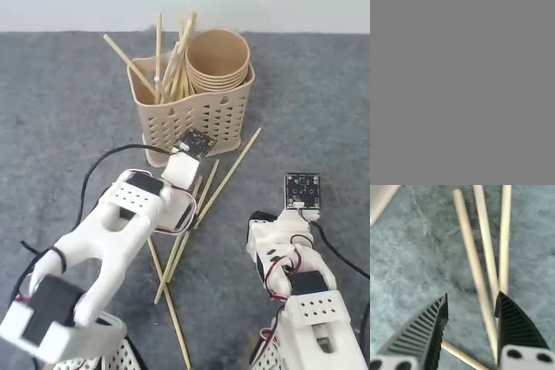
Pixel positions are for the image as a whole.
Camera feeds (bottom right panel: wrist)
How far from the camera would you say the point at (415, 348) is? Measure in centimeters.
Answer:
About 8.3 cm.
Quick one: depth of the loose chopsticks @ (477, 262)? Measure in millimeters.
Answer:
Roughly 138 mm from the viewpoint.
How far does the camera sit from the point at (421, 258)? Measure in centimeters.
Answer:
Close to 14.4 cm.
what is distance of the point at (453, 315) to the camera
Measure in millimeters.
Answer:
151 mm.
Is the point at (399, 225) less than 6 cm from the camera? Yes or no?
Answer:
no
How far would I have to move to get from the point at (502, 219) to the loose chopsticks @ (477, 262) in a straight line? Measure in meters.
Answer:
0.037 m
